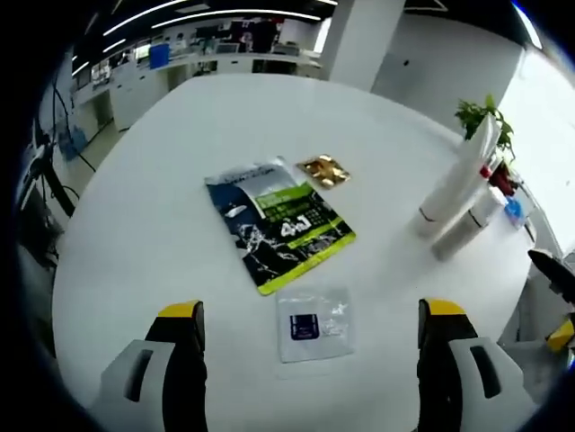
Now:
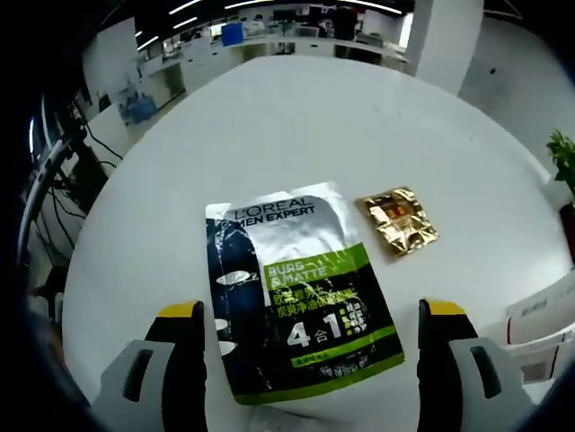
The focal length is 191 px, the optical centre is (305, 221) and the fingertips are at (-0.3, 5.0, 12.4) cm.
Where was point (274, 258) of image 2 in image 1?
[258, 194]
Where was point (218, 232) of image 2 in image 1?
[218, 190]
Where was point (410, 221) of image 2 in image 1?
[331, 171]
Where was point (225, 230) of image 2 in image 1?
[222, 188]
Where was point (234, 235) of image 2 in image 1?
[230, 189]
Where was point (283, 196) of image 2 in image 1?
[252, 166]
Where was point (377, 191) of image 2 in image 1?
[307, 158]
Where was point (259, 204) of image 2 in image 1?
[239, 173]
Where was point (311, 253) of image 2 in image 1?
[279, 190]
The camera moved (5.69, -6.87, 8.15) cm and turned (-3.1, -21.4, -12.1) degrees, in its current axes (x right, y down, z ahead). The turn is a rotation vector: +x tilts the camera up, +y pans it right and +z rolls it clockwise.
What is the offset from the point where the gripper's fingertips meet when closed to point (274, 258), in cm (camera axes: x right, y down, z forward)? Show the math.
In image 1: (258, 194)
Lens distortion: small
Corrected for the turn = (258, 194) rotated by (3.1, 21.4, 12.1) degrees = (338, 182)
Shift in y = 182 - 258 = -76 px
Pixels from centre = 182 - 221 = -39 px
Depth = (focal length * move down - pixels from centre * move ahead) / shift = (191 * (-6.87) - (-39) * 8.15) / (-76) = (-1312.17 - (-317.85)) / (-76) = -994.32 / (-76) = 13.1 cm
Right of the camera = (x - centre x) * depth / focal length = (274 - 305) * 13.1 / 191 = -2.1 cm
Down from the camera = (y - centre y) * depth / focal length = (258 - 221) * 13.1 / 191 = 2.5 cm
Offset = (right, down, depth) - fingertips = (-2.1, 2.5, 13.1) - (-0.3, 5.0, 12.4) = (-1.8, -2.5, 0.7) cm
Between the fingers? no
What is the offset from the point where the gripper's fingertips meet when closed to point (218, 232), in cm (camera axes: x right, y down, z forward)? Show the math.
In image 1: (218, 190)
Lens distortion: small
Corrected for the turn = (218, 190) rotated by (3.1, 21.4, 12.1) degrees = (302, 173)
Shift in x = 302 - 218 = 84 px
Pixels from centre = 302 - 305 = -3 px
Depth = (focal length * move right - pixels from centre * move ahead) / shift = (191 * 5.69 - (-3) * 8.15) / 84 = (1086.79 - (-24.45)) / 84 = 1111.24 / 84 = 13.2 cm
Right of the camera ≈ -6.5 cm
Down from the camera ≈ 0.8 cm
Offset = (right, down, depth) - fingertips = (-6.5, 0.8, 13.2) - (-0.3, 5.0, 12.4) = (-6.2, -4.2, 0.8) cm
Between the fingers? no
